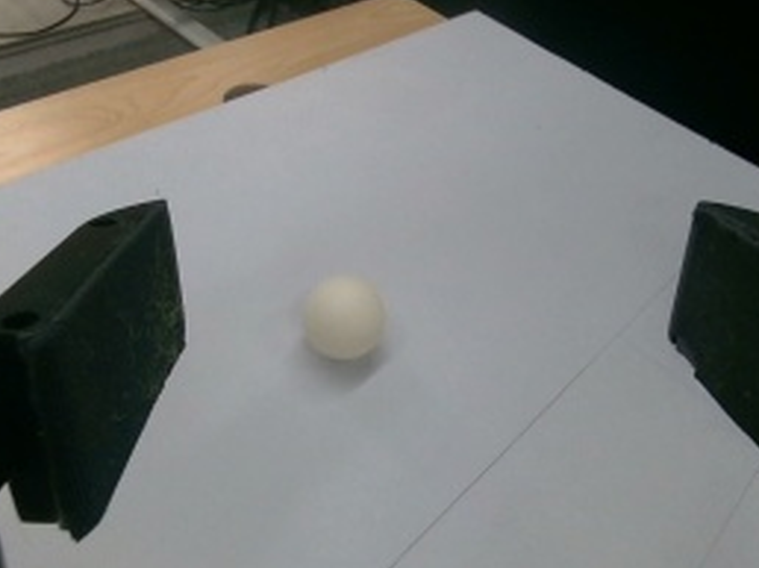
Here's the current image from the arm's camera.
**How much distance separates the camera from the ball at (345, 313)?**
29.3 cm

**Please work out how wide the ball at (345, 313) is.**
3.9 cm

